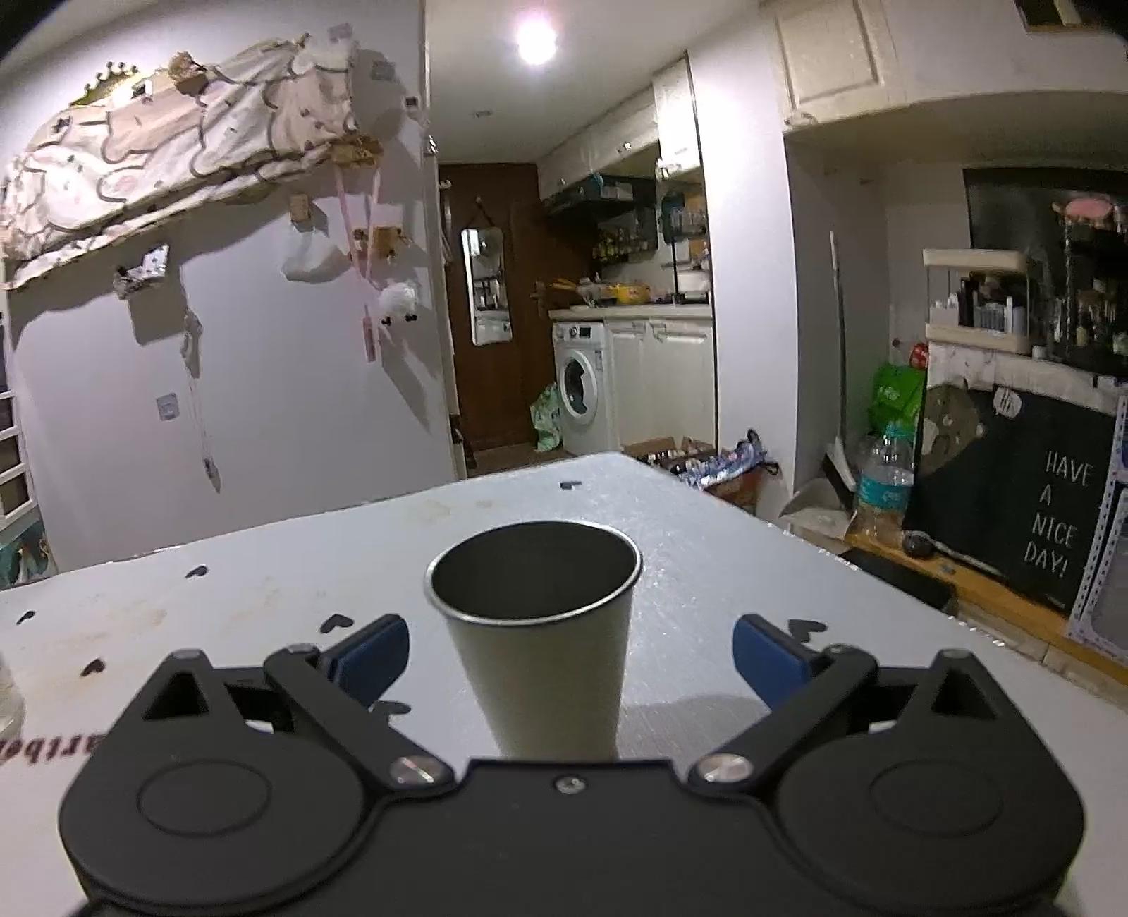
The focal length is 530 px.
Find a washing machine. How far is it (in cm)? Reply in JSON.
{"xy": [581, 394], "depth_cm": 297.2}
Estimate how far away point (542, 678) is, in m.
0.177
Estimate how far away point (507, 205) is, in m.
3.016
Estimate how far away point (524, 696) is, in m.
0.184
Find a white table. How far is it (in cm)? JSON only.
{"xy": [211, 606], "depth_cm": 36.9}
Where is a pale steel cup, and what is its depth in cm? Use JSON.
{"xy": [538, 635], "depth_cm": 16.5}
